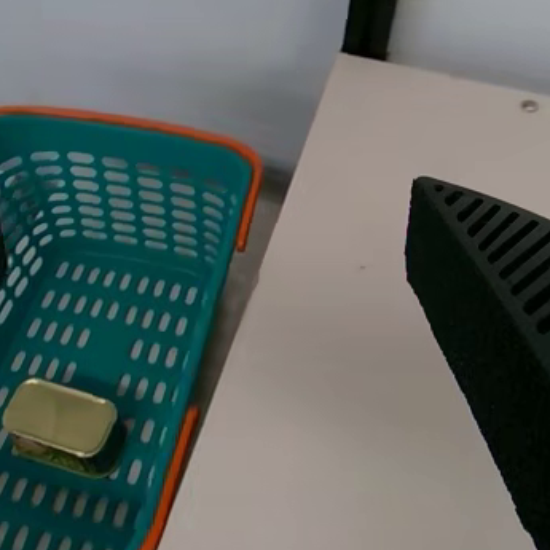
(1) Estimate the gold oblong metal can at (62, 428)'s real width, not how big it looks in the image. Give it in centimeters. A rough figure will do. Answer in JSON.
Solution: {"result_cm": 6}
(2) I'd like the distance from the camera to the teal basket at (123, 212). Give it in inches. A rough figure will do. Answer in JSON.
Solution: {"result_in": 25}
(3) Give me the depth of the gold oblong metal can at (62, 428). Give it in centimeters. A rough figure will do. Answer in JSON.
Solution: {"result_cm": 51}
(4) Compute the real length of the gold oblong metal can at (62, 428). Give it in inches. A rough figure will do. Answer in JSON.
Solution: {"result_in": 4}
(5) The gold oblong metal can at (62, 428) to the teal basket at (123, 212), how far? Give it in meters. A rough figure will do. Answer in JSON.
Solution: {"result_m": 0.22}
